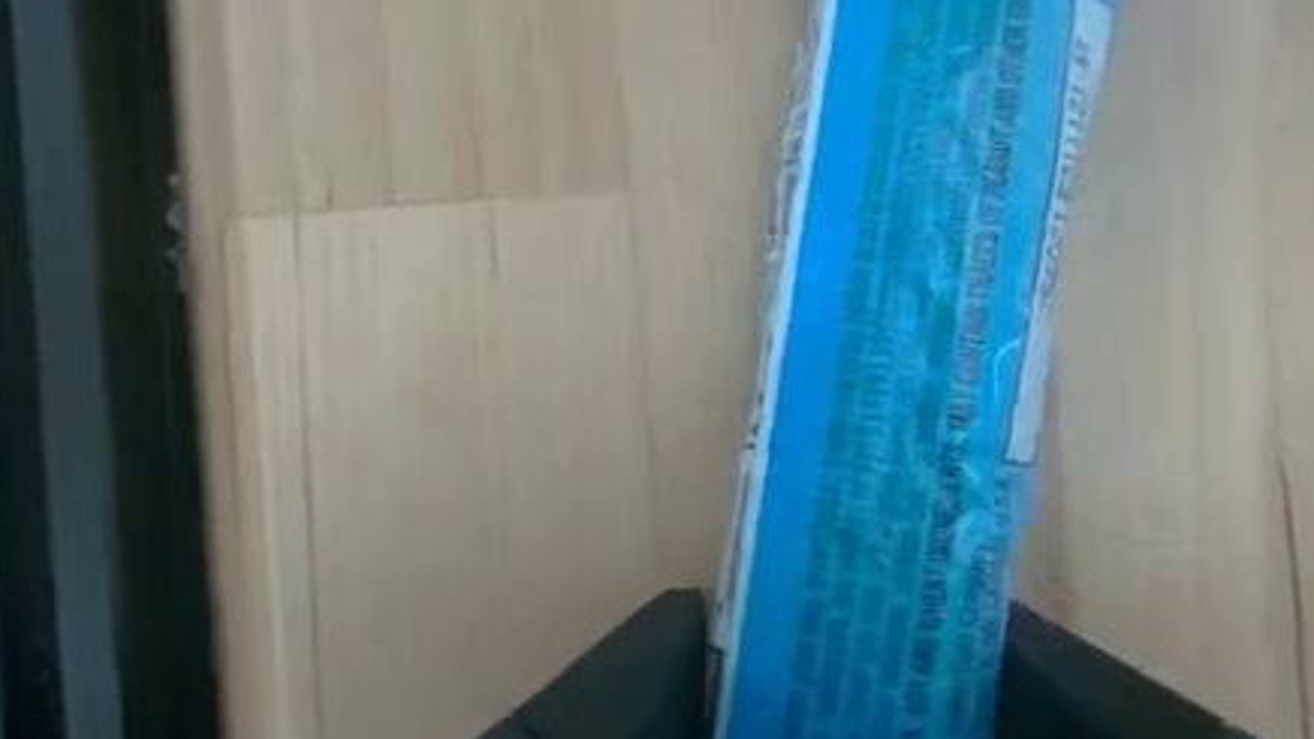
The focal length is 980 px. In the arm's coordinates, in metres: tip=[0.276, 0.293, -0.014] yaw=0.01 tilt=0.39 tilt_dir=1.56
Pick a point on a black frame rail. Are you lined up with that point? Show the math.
Black frame rail: at (46, 399)
Where the gripper would land: (842, 655)
Gap right in the picture ≈ -0.078 m
Gap up in the picture ≈ 0.027 m
Picture right, in the arm's axes = (cos(yaw), sin(yaw)) = (cos(0.01), sin(0.01)) = (1.000, 0.010)
Picture up, in the arm's axes = (-sin(yaw), cos(yaw)) = (-0.010, 1.000)
Move = gap right × picture right + gap up × picture up = -0.078 × (1.000, 0.010) + 0.027 × (-0.010, 1.000) = (-0.078, 0.026) m
New position = tip + move = (0.276, 0.293) + (-0.078, 0.026) = (0.198, 0.319) m
Length of the move = √((-0.078)² + 0.026²) = 0.082 m
Lined up (within 0.02 m)? 0.082 ≥ 0.02, so no
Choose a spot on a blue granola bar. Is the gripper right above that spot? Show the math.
Blue granola bar: at (890, 399)
Where the gripper would land: (842, 655)
Gap right in the picture ≈ 0.002 m
Gap up in the picture ≈ 0.026 m
Picture right, in the arm's axes = (cos(yaw), sin(yaw)) = (cos(0.01), sin(0.01)) = (1.000, 0.010)
Picture up, in the arm's axes = (-sin(yaw), cos(yaw)) = (-0.010, 1.000)
Move = gap right × picture right + gap up × picture up = 0.002 × (1.000, 0.010) + 0.026 × (-0.010, 1.000) = (0.002, 0.026) m
New position = tip + move = (0.276, 0.293) + (0.002, 0.026) = (0.278, 0.319) m
Length of the move = √(0.002² + 0.026²) = 0.026 m
Lined up (within 0.02 m)? 0.026 ≥ 0.02, so no
